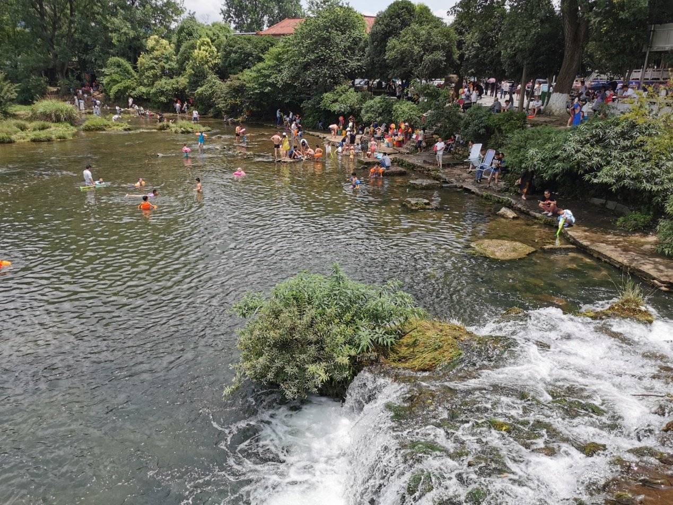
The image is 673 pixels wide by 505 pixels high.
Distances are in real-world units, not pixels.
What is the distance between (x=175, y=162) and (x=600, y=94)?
95.9ft

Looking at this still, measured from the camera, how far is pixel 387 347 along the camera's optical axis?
9.71m

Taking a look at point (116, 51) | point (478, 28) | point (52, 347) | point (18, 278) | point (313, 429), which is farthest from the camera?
point (116, 51)

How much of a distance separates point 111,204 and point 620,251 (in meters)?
21.7

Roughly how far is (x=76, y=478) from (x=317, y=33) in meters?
43.5

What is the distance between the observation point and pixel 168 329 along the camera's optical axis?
11422 mm

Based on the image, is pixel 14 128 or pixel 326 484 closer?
pixel 326 484

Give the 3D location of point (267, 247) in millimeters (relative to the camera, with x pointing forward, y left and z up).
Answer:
(16484, 2622, 192)

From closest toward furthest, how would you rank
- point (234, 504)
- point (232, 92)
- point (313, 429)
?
point (234, 504), point (313, 429), point (232, 92)

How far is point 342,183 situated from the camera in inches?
1022

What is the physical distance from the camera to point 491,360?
30.8 feet

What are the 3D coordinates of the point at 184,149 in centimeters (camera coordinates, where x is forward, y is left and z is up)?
(3128, 1098, 744)

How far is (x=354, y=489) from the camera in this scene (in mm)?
6949

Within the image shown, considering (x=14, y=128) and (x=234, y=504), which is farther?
(x=14, y=128)

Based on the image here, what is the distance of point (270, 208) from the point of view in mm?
21078

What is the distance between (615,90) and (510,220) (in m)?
19.2

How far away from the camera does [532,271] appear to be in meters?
14.5

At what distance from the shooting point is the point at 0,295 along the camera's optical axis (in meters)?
12.9

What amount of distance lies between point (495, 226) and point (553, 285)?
18.9 ft

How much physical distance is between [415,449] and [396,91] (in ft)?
144

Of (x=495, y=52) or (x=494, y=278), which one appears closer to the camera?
(x=494, y=278)

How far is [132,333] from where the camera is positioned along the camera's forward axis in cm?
1119

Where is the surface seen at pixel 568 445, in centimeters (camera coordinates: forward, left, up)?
(682, -365, -303)
